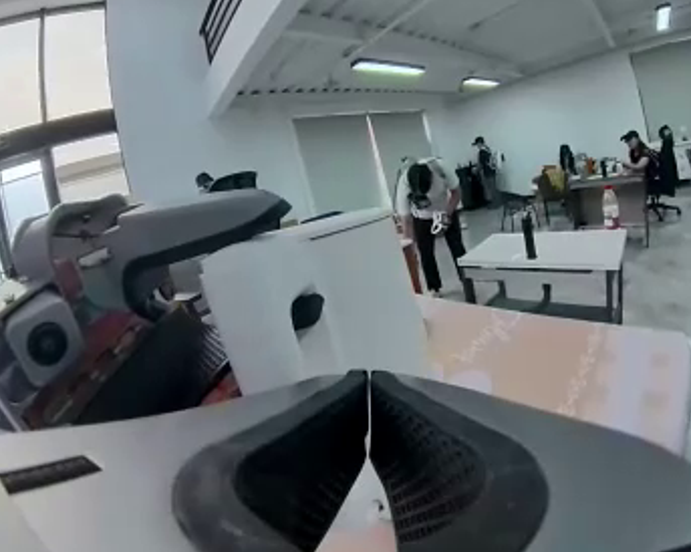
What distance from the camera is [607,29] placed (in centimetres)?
244.0

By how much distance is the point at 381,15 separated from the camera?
2366 millimetres

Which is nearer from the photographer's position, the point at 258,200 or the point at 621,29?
the point at 258,200

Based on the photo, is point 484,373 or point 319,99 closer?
point 484,373

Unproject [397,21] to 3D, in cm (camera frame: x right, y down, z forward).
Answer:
(46.9, -237.6, 221.8)

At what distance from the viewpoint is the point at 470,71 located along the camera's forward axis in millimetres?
4150

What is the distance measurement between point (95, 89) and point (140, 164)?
124.8 cm

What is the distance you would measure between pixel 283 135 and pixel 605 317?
14.153ft

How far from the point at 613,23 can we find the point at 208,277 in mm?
5655

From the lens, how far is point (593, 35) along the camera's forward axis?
283.7 centimetres

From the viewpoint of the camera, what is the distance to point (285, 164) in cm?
422.2

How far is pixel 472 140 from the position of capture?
5.667 metres

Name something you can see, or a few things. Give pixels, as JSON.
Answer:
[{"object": "handle", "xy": [305, 301]}]

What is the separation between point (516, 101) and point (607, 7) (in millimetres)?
2443

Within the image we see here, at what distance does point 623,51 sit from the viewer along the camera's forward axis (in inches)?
112.06

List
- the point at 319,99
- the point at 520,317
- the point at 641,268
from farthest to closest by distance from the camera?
the point at 319,99 → the point at 641,268 → the point at 520,317

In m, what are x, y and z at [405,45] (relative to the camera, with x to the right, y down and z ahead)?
(0.704, -2.746, 2.952)

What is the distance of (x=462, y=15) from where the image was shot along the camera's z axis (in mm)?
2511
